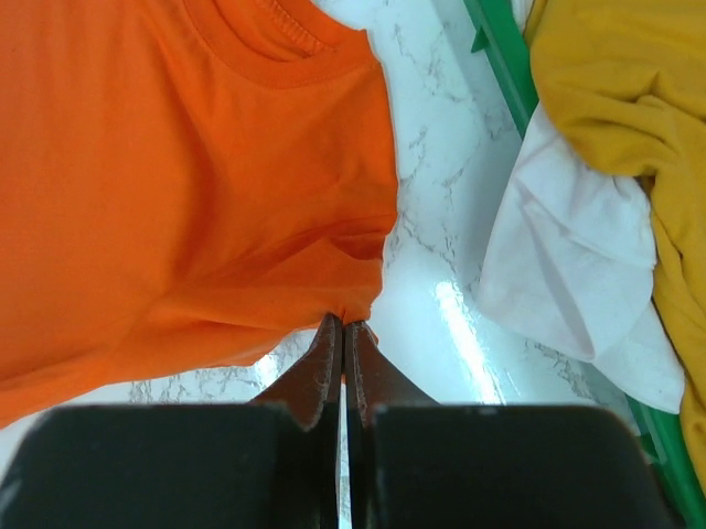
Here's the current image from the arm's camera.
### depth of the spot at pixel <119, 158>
0.297 metres from the camera.

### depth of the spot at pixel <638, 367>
0.190 metres from the camera.

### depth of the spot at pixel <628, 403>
0.251 metres from the camera.

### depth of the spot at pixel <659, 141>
0.170 metres from the camera.

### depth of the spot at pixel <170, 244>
0.289 metres from the camera.

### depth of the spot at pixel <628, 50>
0.212 metres from the camera.

